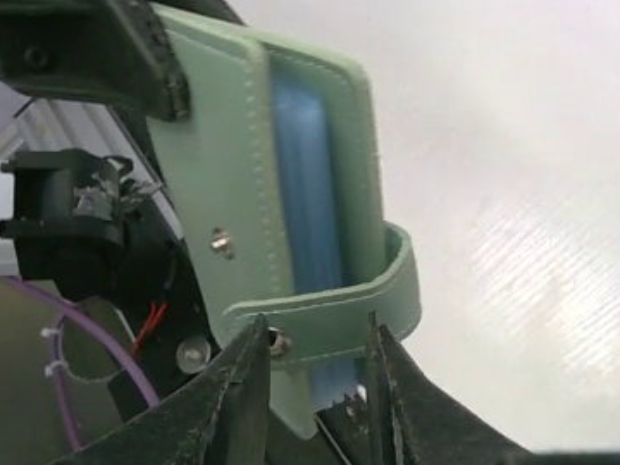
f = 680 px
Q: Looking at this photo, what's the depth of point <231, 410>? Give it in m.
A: 0.098 meters.
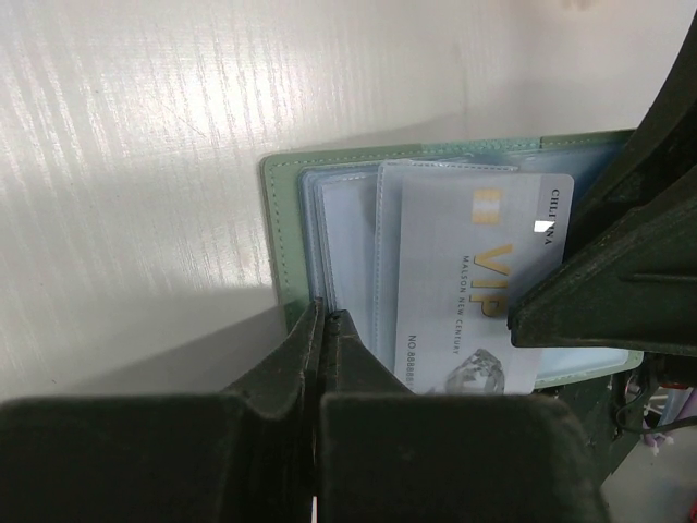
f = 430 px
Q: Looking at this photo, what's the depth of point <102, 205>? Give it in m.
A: 0.112 meters.
